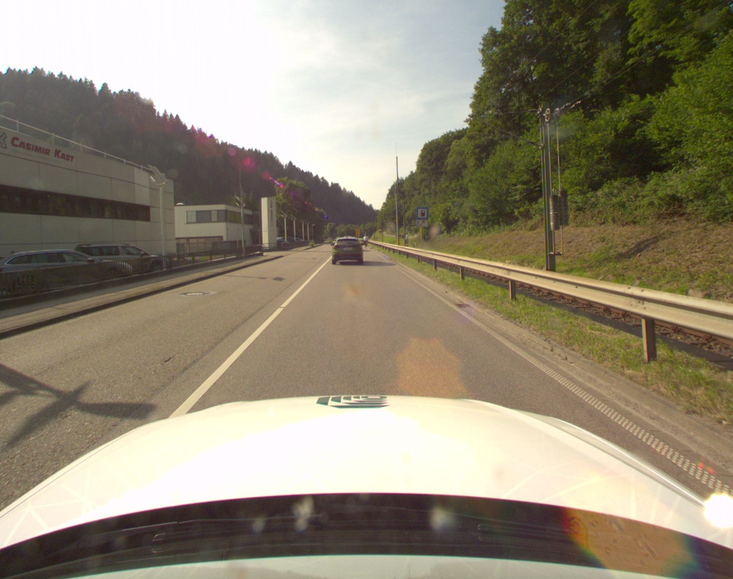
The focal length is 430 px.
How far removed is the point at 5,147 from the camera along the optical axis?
18.4m

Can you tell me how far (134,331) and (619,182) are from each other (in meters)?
26.3

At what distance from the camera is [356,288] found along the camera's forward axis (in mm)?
12621

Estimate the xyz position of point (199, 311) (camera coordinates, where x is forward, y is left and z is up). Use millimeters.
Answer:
(8808, 3463, -431)

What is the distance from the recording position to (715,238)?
49.4ft

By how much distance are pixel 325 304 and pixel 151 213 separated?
28859mm

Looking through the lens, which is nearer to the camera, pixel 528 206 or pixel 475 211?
pixel 528 206

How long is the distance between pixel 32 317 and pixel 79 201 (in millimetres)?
20114

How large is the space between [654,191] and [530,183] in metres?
14.8

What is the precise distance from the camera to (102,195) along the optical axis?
25698mm

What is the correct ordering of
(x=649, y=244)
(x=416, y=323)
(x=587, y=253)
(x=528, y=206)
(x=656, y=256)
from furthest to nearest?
(x=528, y=206) > (x=587, y=253) > (x=649, y=244) > (x=656, y=256) > (x=416, y=323)

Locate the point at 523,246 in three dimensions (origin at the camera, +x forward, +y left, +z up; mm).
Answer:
(30062, -10705, 3059)

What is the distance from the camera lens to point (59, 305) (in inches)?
374

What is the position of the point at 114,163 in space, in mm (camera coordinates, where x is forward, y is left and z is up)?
(26698, 16738, 8167)

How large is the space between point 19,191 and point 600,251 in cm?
2793

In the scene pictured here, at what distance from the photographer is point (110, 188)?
1039 inches

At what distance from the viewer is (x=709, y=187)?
18955 mm

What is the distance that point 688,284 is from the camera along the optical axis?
13.2 m

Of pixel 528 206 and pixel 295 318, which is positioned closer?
pixel 295 318

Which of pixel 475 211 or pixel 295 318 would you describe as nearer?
pixel 295 318

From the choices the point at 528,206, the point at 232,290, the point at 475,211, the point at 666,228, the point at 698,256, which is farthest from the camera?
the point at 475,211

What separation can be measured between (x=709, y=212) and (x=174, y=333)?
19363 mm

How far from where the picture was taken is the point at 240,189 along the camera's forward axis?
28399 mm
